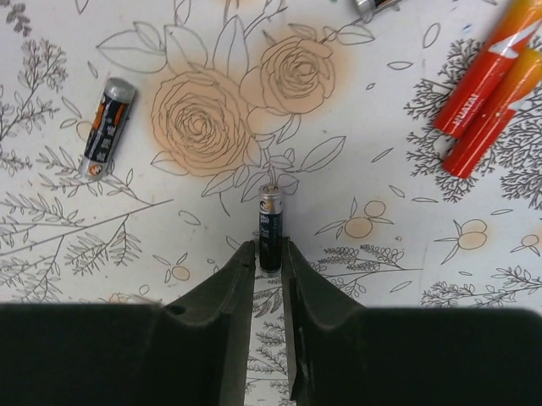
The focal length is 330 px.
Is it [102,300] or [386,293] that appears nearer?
[386,293]

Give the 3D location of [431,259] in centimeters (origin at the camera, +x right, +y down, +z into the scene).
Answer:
(7.0, 2.3, 14.5)

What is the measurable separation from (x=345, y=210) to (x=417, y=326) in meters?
0.11

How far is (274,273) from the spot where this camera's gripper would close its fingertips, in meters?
0.01

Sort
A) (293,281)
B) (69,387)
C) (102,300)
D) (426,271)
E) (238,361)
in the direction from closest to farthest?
(69,387)
(238,361)
(293,281)
(426,271)
(102,300)

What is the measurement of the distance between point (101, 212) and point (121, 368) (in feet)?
0.46

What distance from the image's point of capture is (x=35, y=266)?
17.6cm

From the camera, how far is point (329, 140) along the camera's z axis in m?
0.13

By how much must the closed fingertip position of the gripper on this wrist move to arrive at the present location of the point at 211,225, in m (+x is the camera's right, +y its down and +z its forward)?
(-0.026, -0.011, 0.001)

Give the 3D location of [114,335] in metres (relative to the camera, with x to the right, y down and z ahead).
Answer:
(-0.015, 0.013, 0.032)

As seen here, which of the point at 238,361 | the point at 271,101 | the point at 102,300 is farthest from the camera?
the point at 102,300

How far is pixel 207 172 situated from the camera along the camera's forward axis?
138 millimetres

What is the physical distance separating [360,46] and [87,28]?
95 millimetres

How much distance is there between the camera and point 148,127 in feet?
0.43

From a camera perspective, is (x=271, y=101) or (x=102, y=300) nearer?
(x=271, y=101)

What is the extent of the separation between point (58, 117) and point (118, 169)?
3.0 cm

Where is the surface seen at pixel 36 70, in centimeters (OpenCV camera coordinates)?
(-8.9, -5.2, 12.5)

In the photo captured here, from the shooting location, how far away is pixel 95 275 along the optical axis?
0.568 feet

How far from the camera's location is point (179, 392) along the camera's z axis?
0.137 feet

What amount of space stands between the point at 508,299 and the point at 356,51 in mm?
130

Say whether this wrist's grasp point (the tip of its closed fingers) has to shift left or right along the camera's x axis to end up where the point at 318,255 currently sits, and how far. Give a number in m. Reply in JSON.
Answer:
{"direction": "right", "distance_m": 0.023}

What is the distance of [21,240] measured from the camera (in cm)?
16.8

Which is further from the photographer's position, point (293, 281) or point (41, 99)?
point (41, 99)

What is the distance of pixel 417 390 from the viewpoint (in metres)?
0.03

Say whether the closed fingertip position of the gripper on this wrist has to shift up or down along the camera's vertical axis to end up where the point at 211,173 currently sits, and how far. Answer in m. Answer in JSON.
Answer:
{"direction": "up", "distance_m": 0.033}

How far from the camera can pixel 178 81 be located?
0.12 m

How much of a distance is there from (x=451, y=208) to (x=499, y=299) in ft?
0.18
